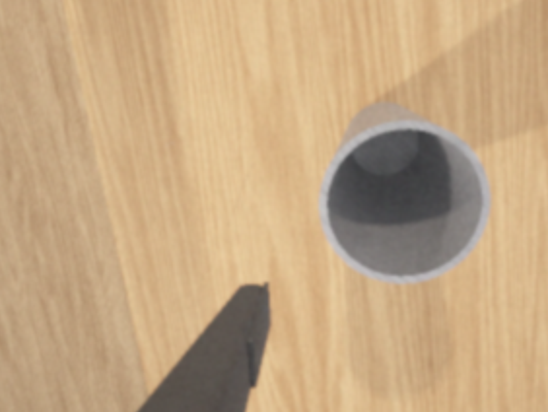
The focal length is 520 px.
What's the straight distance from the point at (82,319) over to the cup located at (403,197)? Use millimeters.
I'd say 1041 mm.
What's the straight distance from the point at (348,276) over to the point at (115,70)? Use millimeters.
I'd say 183 mm.
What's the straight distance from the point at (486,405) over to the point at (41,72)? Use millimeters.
I'd say 945 mm.
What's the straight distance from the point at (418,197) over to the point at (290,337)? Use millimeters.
I'd say 141 mm.
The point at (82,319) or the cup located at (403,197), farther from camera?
The point at (82,319), by depth.
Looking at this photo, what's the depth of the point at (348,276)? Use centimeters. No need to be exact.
Somewhere near 33 cm.
